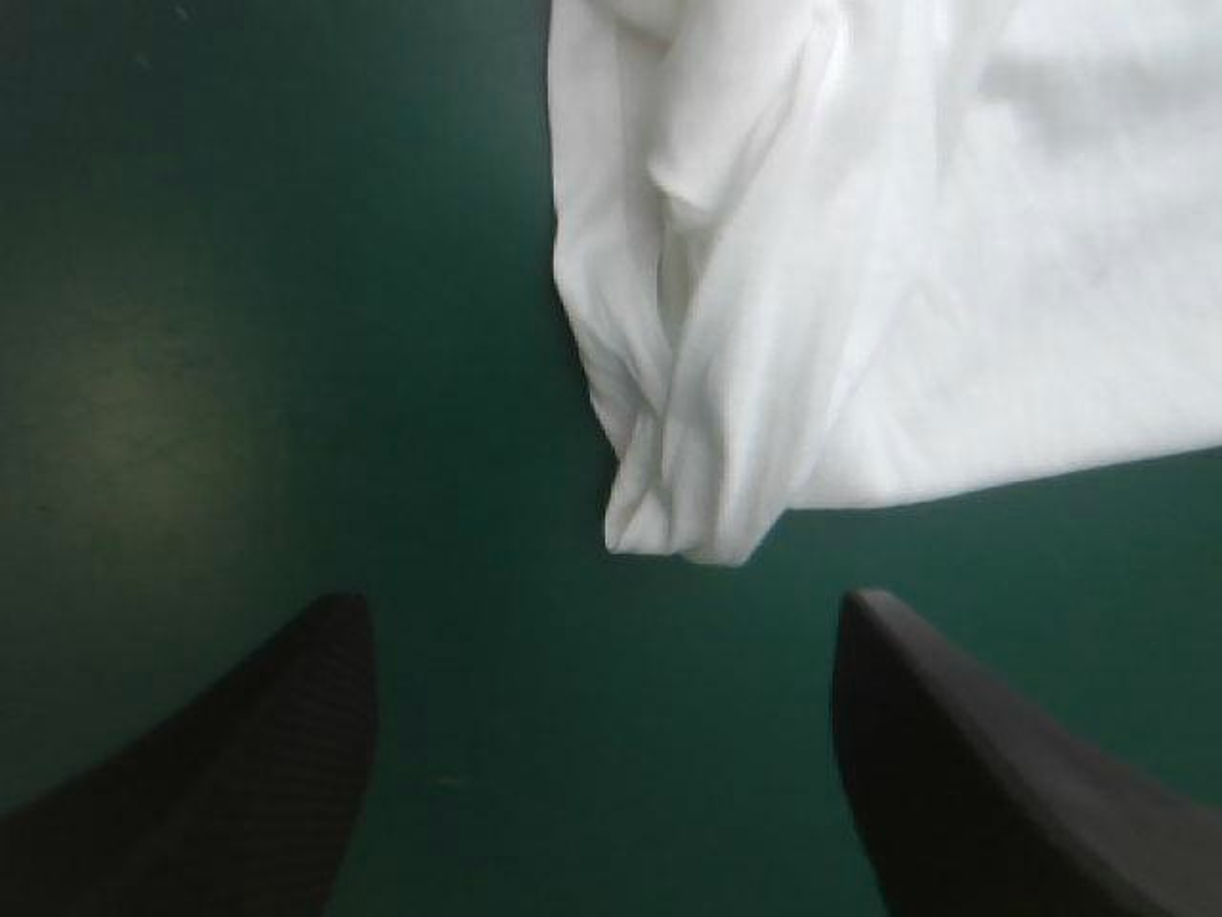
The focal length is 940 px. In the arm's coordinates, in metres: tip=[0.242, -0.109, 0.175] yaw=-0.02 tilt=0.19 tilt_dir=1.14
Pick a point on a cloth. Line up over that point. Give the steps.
Cloth: pixel (888, 253)
Spot straight below the gripper: (575, 466)
Offset right in the image ≈ 0.067 m
Offset up in the image ≈ 0.046 m
Image right, in the arm's axes = (cos(yaw), sin(yaw)) = (cos(-0.02), sin(-0.02)) = (1.000, -0.020)
Image up, in the arm's axes = (-sin(yaw), cos(yaw)) = (0.020, 1.000)
Move = offset right * image right + offset up * image up = 0.067 * (1.000, -0.020) + 0.046 * (0.020, 1.000) = (0.068, 0.045) m
Target = tip + move = (0.242, -0.109) + (0.068, 0.045) = (0.310, -0.064) m
Length of the move = sqrt(0.068^2 + 0.045^2) = 0.082 m
Lined up before moving (within 0.02 m)? 0.082 >= 0.02, so no
